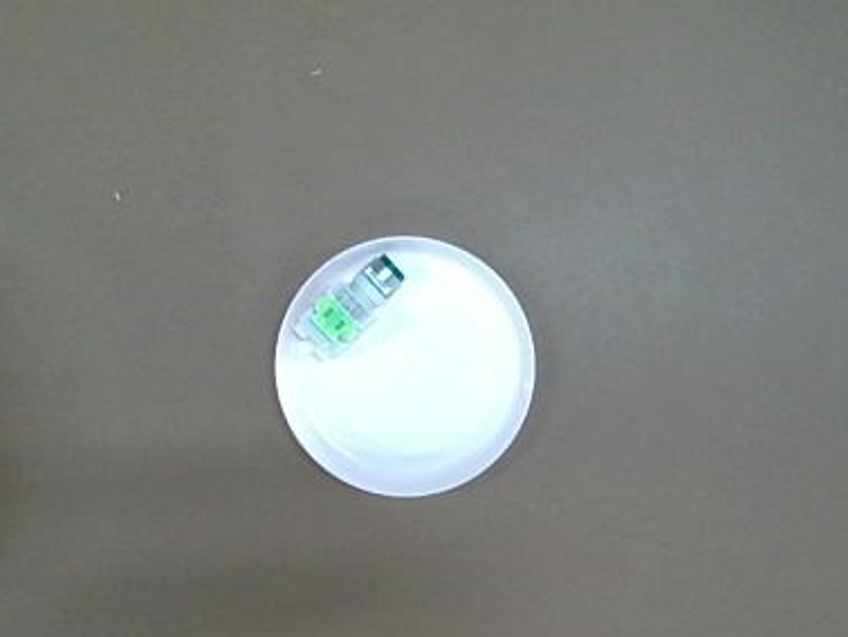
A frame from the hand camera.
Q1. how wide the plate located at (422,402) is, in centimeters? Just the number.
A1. 18.3

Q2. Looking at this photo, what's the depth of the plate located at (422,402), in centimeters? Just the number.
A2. 63.4

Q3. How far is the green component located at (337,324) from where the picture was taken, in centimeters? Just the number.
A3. 60.0

